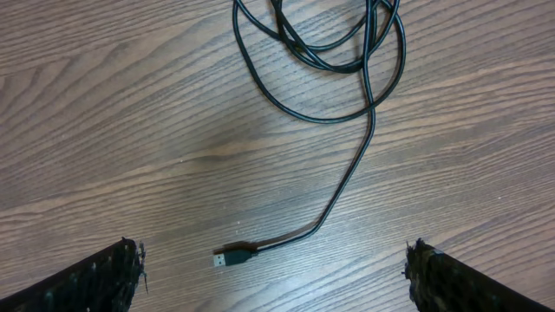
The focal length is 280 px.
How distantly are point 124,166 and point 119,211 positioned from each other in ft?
0.162

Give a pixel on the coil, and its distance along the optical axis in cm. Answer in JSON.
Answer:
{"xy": [333, 60], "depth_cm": 27.5}

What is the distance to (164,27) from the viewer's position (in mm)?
263

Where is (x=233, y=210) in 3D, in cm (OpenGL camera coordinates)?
(-4.8, -5.6, -29.9)

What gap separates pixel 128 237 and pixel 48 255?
0.290ft

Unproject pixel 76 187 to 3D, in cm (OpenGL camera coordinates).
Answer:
(-20.8, -3.1, -28.7)

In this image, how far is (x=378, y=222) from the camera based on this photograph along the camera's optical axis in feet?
1.014

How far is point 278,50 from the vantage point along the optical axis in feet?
0.890

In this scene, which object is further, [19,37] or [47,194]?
[47,194]

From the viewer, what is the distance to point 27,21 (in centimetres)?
25.7

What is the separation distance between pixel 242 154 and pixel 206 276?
144 mm

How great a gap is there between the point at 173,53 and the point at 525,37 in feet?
1.141

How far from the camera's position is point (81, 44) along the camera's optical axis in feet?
0.861

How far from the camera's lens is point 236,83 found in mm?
275

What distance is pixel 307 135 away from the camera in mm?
288

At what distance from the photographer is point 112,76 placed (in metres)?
0.269

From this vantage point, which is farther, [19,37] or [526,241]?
[526,241]

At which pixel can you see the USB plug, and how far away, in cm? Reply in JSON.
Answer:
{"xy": [233, 256], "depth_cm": 30.0}

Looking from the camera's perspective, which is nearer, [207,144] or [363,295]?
[207,144]
